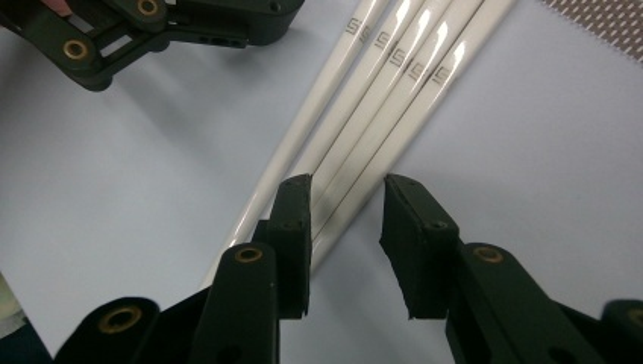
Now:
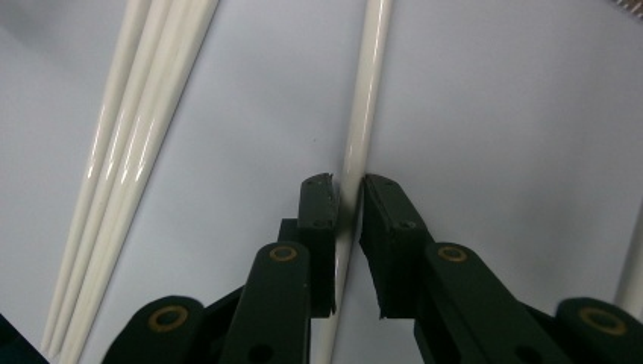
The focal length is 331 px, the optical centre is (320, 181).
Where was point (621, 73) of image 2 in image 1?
out of view
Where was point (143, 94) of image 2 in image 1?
hidden
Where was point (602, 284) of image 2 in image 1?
out of view
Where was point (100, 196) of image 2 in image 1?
hidden
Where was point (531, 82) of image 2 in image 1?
out of view
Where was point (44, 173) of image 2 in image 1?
[159, 261]
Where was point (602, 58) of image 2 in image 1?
out of view
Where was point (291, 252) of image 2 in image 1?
on the gripper
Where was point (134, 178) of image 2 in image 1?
hidden
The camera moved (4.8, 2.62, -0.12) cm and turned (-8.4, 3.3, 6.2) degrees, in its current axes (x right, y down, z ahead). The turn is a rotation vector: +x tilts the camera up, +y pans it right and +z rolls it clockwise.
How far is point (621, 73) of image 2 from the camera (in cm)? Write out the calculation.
Same point in image 1: out of view, so can't triangulate
Estimated depth ≈ 8.3 cm
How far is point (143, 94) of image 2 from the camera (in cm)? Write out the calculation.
Same point in image 1: hidden, so can't triangulate
Estimated depth ≈ 12.2 cm
